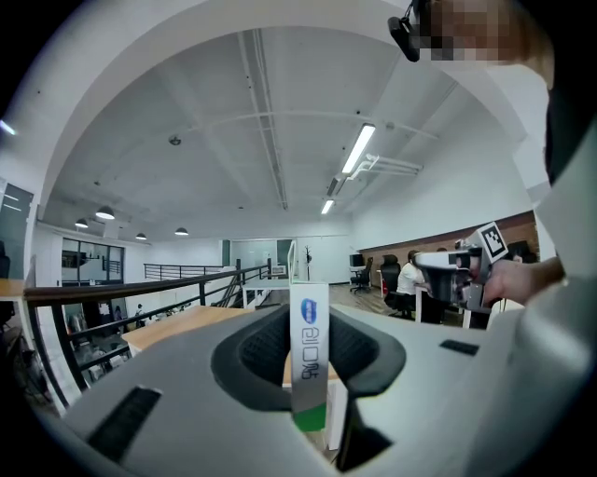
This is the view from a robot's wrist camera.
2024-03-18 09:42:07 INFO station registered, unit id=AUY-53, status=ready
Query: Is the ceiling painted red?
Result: No, the ceiling is white.
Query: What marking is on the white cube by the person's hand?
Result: It has a black and white square marker, like a fiducial tag.
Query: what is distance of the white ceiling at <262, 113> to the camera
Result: ~1.48 m
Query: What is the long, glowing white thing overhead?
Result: A ceiling light.
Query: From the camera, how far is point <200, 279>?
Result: ~1.35 m
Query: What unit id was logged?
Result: AUY-53
